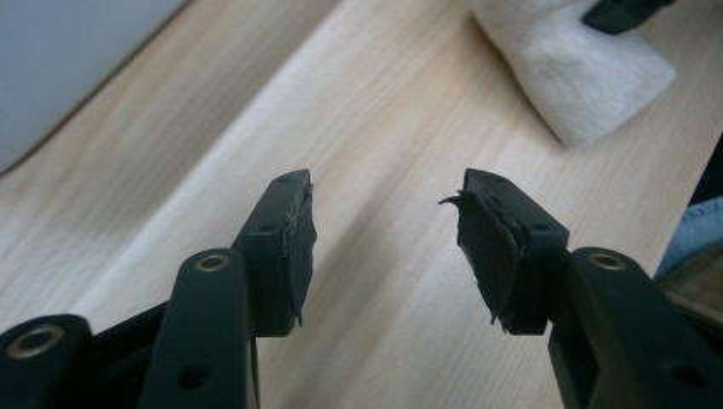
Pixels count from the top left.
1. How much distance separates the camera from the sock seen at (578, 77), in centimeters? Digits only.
14.8
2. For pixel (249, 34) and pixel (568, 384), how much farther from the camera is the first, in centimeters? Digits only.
8.0
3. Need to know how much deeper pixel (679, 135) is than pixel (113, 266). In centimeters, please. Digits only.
4.4
